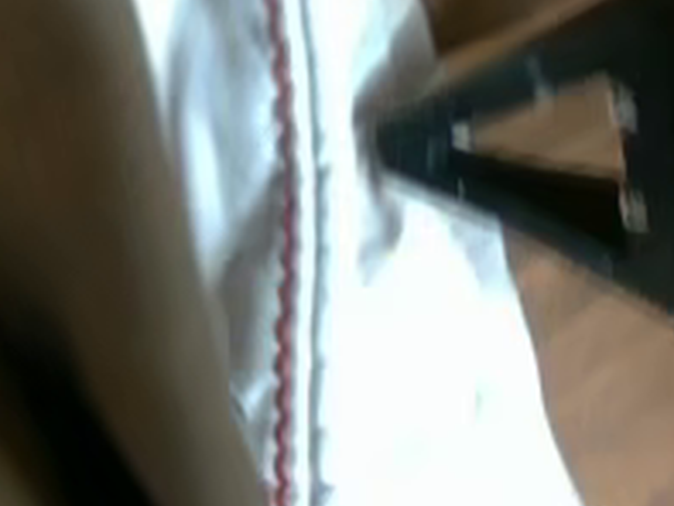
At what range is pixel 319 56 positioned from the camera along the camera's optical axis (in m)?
0.26

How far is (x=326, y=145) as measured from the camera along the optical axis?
0.26 m

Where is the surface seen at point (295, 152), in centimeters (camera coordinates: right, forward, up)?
(-1.0, 25.9, 2.4)

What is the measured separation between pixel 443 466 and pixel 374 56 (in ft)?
0.36

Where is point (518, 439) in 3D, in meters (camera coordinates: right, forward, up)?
(0.049, 0.317, -0.051)

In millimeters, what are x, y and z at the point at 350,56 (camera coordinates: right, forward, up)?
(3, 265, 47)

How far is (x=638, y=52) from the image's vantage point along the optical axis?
8.31 inches

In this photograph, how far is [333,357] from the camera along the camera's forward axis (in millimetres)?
276

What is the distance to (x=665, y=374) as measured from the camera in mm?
356

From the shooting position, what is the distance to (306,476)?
276 mm

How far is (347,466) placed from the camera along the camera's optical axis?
0.935 feet

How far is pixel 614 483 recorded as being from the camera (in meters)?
0.36

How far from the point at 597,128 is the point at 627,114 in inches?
3.98

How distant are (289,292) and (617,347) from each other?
12.4 centimetres

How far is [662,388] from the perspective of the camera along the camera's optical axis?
357 mm
